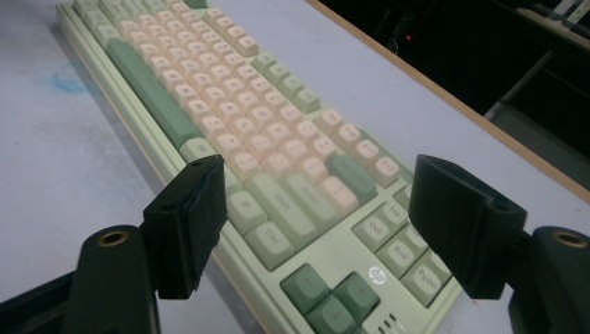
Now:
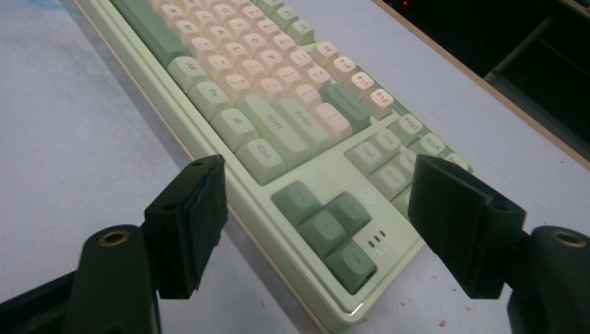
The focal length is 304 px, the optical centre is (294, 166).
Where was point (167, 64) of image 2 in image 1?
[179, 147]
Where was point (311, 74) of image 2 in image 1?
[316, 145]
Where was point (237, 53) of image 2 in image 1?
[245, 129]
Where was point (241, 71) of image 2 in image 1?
[249, 149]
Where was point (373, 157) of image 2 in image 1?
[380, 233]
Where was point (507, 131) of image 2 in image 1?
[517, 180]
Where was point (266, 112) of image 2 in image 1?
[274, 191]
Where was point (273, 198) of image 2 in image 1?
[281, 284]
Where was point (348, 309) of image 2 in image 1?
out of view
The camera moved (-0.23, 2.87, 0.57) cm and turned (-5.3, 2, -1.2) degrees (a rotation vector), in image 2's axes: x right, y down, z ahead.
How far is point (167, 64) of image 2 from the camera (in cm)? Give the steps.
In image 1: (179, 147)
Lens distortion: small
With the camera's turn undone = (179, 147) rotated by (5.3, -2, 1.2) degrees = (166, 115)
Disparity in y = 115 − 64 = 51 px
Pixels from centre = 115 − 166 = -51 px
Depth = (focal length × move down − pixels from centre × move ahead) / disparity = (304 × 2.87 − (-51) × 0.57) / 51 = (872.48 − (-29.07)) / 51 = 901.55 / 51 = 17.7 cm
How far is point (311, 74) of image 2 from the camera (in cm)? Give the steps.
In image 1: (316, 145)
Lens distortion: small
With the camera's turn undone = (316, 145) rotated by (5.3, -2, 1.2) degrees = (306, 117)
Disparity in y = 117 − 74 = 43 px
Pixels from centre = 117 − 166 = -49 px
Depth = (focal length × move down − pixels from centre × move ahead) / disparity = (304 × 2.87 − (-49) × 0.57) / 43 = (872.48 − (-27.93)) / 43 = 900.41 / 43 = 20.9 cm
